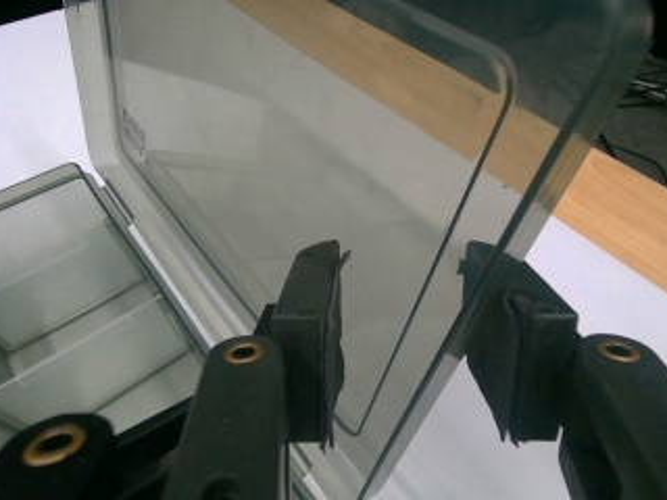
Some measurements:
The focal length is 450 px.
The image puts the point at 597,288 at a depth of 8.3 inches.
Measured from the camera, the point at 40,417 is 6.5 inches away.
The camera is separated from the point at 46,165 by 11.2 inches.
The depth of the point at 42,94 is 13.2 inches.
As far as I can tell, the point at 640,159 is 49.5 inches from the camera.
